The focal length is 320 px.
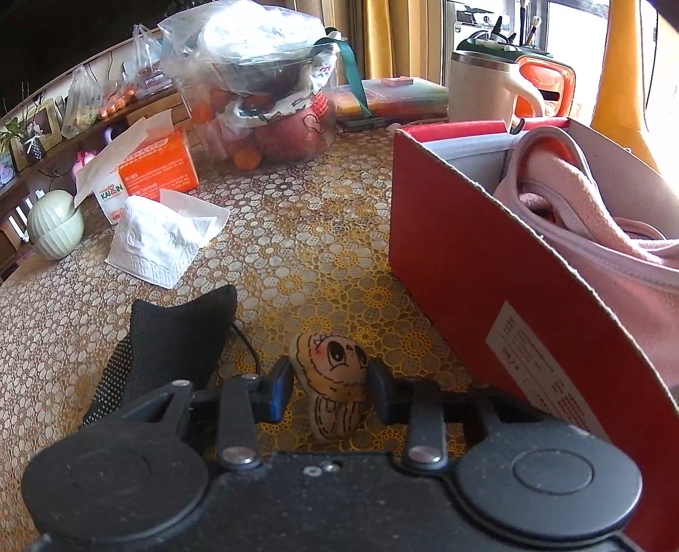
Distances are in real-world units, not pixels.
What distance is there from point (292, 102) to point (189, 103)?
120 mm

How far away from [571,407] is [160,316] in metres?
0.20

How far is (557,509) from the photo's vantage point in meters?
0.04

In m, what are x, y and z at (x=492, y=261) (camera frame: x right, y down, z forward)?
(0.062, -0.011, 0.112)

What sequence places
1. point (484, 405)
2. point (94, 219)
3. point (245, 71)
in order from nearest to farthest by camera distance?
point (484, 405) → point (245, 71) → point (94, 219)

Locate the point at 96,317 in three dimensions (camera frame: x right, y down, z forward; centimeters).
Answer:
(-21.2, 2.5, 22.5)

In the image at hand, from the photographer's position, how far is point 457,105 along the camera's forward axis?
31.4 cm

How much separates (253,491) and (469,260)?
11.8 cm

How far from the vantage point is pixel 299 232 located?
0.27m

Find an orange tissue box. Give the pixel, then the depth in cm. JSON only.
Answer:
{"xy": [152, 170], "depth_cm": 29.4}

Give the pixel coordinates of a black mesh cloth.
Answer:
[169,331]

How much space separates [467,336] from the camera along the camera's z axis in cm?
15.4

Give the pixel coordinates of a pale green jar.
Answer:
(52, 225)

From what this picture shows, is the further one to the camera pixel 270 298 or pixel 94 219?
pixel 94 219

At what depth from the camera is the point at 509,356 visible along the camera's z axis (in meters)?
0.12

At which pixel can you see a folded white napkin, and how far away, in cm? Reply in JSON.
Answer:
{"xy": [165, 238], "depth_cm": 26.5}

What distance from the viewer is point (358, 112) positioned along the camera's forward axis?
1.267ft

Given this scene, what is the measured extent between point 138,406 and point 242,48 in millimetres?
288

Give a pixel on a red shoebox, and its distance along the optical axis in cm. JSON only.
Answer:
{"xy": [467, 276], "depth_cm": 13.4}

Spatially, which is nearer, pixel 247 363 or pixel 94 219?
pixel 247 363

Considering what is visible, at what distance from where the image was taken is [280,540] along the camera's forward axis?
0.129 feet

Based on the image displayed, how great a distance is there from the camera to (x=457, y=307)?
0.15 m
